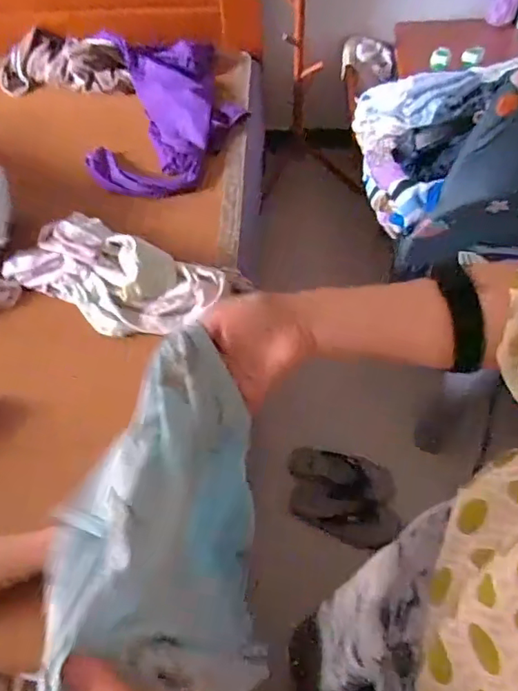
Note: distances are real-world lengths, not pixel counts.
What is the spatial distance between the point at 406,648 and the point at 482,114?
967 mm

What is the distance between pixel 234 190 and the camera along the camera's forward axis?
4.429ft

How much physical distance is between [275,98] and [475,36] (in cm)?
71.2

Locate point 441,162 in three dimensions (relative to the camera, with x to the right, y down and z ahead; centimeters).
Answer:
(41.3, -41.9, 123.4)

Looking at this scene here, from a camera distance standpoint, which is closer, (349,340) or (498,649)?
(498,649)

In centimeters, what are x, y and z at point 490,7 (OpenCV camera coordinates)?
(79.5, -116.4, 187.0)

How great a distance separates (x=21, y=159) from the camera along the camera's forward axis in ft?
7.17

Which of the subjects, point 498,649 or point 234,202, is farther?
point 234,202

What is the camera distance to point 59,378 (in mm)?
1101

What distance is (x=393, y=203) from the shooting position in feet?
4.32

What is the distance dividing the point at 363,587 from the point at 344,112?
5.499ft

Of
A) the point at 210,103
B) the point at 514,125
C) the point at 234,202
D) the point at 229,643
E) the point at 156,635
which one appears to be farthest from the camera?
the point at 210,103

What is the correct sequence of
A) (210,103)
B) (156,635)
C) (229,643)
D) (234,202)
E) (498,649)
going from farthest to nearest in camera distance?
(210,103) → (234,202) → (229,643) → (156,635) → (498,649)

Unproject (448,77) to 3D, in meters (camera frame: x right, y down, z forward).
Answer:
(0.495, -0.704, 1.420)

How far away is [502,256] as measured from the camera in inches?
49.22

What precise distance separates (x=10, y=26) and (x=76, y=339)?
4.690 feet

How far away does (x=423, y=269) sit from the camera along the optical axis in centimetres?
137.8

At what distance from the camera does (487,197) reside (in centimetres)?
115.2

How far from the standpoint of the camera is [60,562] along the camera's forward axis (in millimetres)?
393

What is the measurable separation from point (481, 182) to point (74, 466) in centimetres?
102.9

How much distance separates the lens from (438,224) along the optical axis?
1239mm

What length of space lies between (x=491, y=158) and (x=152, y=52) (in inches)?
44.54
